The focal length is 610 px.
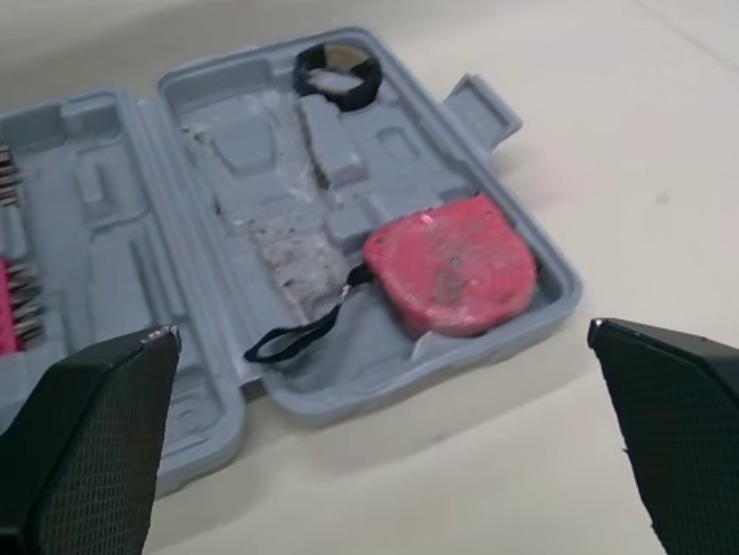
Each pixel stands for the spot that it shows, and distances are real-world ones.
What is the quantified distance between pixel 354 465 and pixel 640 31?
315mm

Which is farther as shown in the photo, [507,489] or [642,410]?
[507,489]

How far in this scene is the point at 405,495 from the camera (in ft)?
0.64

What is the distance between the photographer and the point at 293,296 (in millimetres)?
233

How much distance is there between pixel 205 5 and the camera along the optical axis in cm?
37.5

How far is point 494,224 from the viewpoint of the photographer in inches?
9.57

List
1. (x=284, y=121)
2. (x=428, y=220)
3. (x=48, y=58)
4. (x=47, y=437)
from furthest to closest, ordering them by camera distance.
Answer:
(x=48, y=58) → (x=284, y=121) → (x=428, y=220) → (x=47, y=437)

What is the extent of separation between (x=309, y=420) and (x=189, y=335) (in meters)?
0.05

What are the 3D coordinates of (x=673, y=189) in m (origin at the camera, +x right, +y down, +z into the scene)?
(0.140, -0.040, 0.290)

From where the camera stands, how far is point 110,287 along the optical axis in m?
0.22

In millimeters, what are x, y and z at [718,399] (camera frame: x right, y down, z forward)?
(39, 14, 71)

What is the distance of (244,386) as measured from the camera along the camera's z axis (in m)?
0.20

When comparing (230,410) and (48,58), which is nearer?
(230,410)

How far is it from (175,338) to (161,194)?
168 millimetres

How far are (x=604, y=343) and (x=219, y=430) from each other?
0.12m

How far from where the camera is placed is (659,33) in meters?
0.37

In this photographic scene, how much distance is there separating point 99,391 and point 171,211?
7.36 inches

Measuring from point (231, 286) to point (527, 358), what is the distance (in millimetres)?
113

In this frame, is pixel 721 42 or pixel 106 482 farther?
pixel 721 42

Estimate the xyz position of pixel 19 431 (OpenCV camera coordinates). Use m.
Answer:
(-0.038, 0.017, 0.064)

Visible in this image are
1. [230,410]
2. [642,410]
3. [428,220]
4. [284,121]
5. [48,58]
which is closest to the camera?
[642,410]

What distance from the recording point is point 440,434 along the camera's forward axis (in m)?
0.21

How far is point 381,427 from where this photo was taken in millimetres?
210
